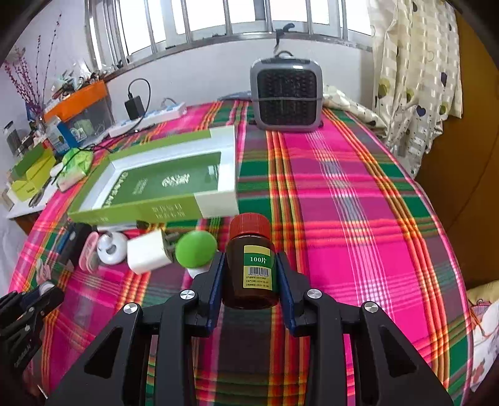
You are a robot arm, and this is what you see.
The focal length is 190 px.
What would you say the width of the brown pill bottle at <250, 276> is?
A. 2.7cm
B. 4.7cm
A
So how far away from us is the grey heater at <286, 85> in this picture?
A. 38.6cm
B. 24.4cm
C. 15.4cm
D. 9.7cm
B
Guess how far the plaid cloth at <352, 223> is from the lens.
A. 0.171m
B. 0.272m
A
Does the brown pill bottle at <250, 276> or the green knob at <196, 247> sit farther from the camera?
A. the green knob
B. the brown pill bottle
A
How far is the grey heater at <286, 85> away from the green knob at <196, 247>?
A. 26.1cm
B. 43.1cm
A
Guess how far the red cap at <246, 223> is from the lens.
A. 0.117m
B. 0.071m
A
